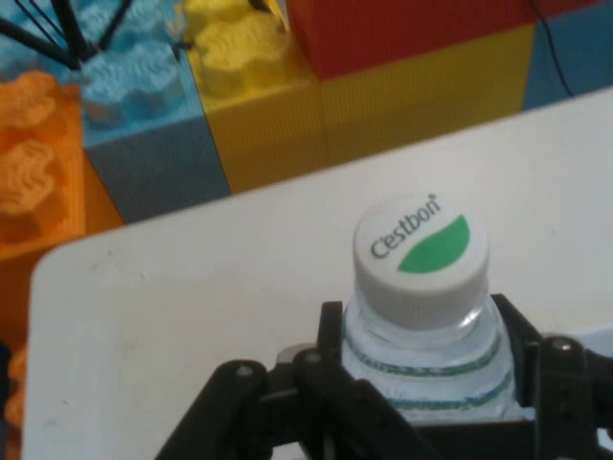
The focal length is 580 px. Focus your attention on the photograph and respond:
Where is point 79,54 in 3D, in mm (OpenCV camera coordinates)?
(-298, -229, 763)

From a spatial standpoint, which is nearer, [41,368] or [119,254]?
[41,368]

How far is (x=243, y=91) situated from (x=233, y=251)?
13.32 inches

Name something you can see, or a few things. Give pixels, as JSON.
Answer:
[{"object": "bottle", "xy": [421, 336]}]

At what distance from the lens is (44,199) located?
0.602m

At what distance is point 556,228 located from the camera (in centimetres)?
41.7

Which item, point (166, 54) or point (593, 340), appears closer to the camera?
point (593, 340)

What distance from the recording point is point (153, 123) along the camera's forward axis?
0.711 metres

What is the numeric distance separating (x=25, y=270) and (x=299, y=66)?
0.397 meters

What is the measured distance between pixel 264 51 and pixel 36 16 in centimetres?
32.8

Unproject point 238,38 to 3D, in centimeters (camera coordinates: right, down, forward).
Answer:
(-8.8, -24.2, 73.9)

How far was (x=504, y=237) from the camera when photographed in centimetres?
41.7

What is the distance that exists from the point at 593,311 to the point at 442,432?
0.978 ft

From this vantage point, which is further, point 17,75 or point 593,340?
point 17,75

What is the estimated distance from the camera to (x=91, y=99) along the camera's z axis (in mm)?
706

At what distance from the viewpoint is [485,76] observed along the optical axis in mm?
782

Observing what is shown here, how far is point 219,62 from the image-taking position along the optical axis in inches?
28.10

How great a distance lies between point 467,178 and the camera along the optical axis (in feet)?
1.506
